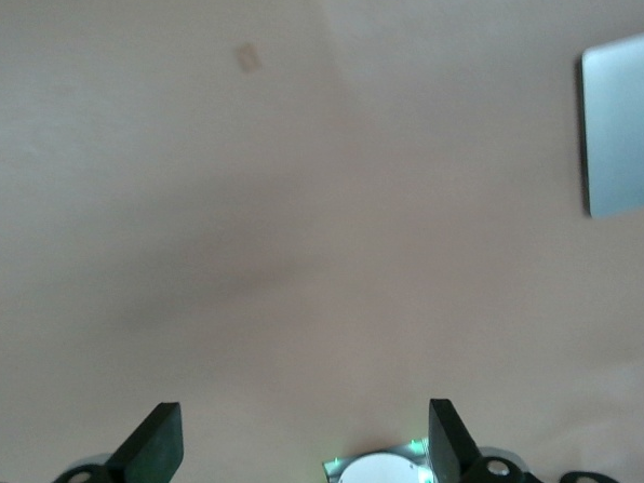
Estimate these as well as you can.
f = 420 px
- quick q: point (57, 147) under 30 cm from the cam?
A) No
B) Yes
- A
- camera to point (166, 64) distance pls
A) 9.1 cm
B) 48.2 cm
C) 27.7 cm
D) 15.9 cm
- B
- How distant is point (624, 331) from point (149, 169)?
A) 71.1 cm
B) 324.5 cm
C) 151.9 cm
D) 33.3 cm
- A
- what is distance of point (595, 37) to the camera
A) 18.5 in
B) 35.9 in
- A
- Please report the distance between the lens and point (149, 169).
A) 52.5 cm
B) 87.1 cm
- A
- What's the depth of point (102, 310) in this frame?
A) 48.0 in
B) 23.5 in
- B
